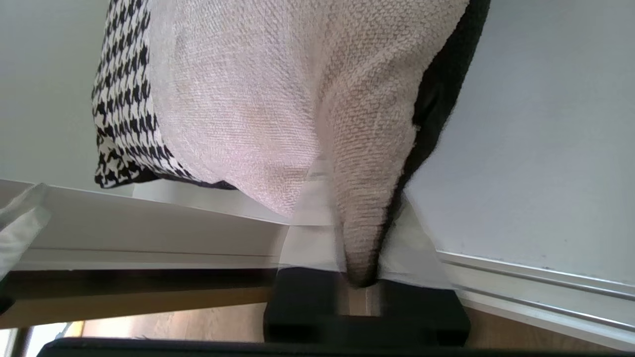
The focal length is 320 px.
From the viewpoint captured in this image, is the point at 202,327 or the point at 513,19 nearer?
the point at 513,19

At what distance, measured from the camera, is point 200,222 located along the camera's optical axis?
24.14 inches

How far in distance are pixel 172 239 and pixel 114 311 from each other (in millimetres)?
196

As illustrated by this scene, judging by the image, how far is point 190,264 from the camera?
592mm

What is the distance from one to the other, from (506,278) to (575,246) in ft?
0.37

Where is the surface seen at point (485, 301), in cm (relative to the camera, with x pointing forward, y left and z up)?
(55.4, -29.1, -21.3)

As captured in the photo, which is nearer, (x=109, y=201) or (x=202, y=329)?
(x=109, y=201)

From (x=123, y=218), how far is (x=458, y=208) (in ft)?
1.93

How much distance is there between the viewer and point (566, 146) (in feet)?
1.68

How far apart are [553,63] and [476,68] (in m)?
0.12

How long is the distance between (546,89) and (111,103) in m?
0.64

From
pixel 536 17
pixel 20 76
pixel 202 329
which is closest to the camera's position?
pixel 20 76

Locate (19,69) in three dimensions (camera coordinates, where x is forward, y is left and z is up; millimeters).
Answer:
(401, 382, 141)

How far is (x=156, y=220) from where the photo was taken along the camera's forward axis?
1.802 ft

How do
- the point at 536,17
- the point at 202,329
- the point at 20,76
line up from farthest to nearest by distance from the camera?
the point at 202,329, the point at 536,17, the point at 20,76

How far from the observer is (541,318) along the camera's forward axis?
19.76 inches

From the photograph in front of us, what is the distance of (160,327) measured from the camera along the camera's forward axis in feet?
4.54

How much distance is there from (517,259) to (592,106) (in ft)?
0.89

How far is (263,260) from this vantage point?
0.72m

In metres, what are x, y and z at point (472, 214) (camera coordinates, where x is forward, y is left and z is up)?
(0.588, -0.284, -0.065)

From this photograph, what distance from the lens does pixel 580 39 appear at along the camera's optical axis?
519mm

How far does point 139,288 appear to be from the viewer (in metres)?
0.65
